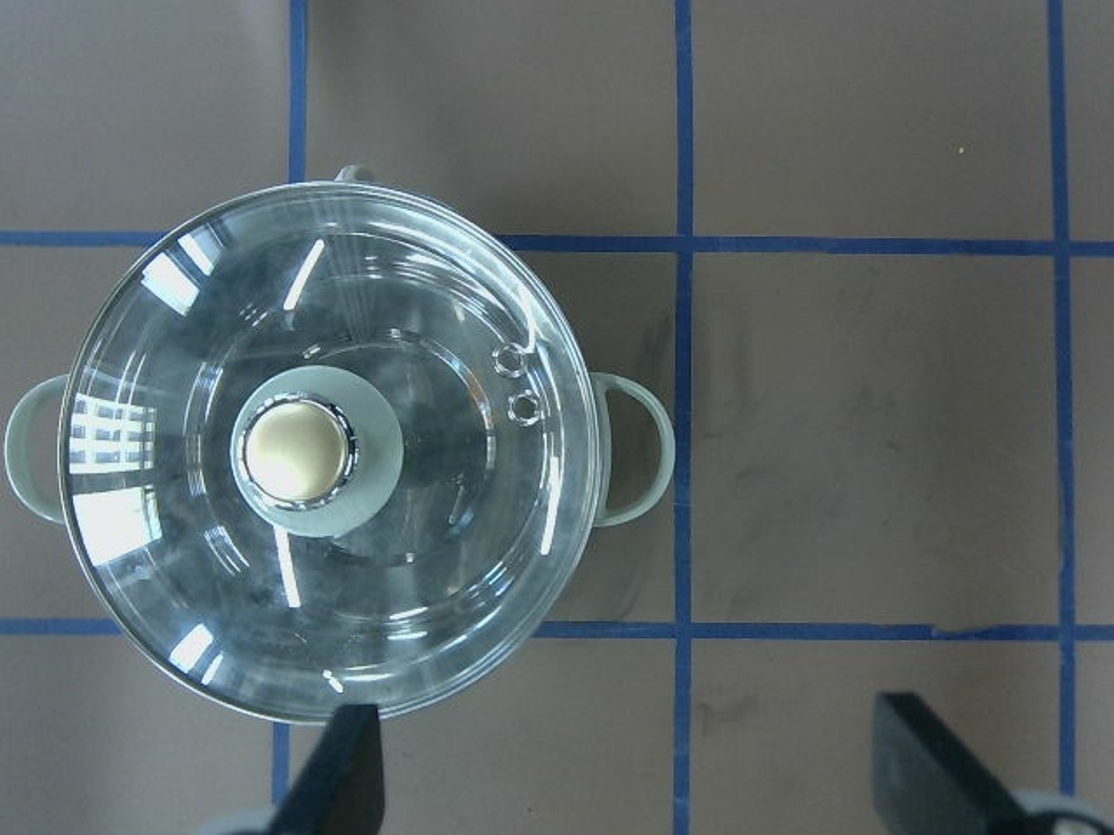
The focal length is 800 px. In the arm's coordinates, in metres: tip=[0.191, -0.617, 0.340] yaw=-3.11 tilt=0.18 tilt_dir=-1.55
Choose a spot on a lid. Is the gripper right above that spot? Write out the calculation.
Lid: pixel (331, 439)
Spot straight below the gripper: (583, 557)
Gap right in the picture: about -0.099 m
Gap up in the picture: about 0.064 m
Picture right, in the arm's axes = (cos(yaw), sin(yaw)) = (cos(-3.11), sin(-3.11)) = (-1.000, -0.032)
Picture up, in the arm's axes = (-sin(yaw), cos(yaw)) = (0.032, -1.000)
Move = gap right * picture right + gap up * picture up = -0.099 * (-1.000, -0.032) + 0.064 * (0.032, -1.000) = (0.101, -0.061) m
Goal = tip + move = (0.191, -0.617) + (0.101, -0.061) = (0.292, -0.678) m
Length of the move = sqrt(0.101^2 + (-0.061)^2) = 0.118 m
Lined up (within 0.02 m)? 0.118 >= 0.02, so no
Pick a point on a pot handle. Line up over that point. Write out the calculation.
Pot handle: pixel (604, 383)
Spot straight below the gripper: (583, 557)
Gap right in the picture: about 0.011 m
Gap up in the picture: about 0.095 m
Picture right, in the arm's axes = (cos(yaw), sin(yaw)) = (cos(-3.11), sin(-3.11)) = (-1.000, -0.032)
Picture up, in the arm's axes = (-sin(yaw), cos(yaw)) = (0.032, -1.000)
Move = gap right * picture right + gap up * picture up = 0.011 * (-1.000, -0.032) + 0.095 * (0.032, -1.000) = (-0.008, -0.095) m
Goal = tip + move = (0.191, -0.617) + (-0.008, -0.095) = (0.183, -0.712) m
Length of the move = sqrt((-0.008)^2 + (-0.095)^2) = 0.095 m
Already lined up (within 0.02 m)? 0.095 >= 0.02, so no
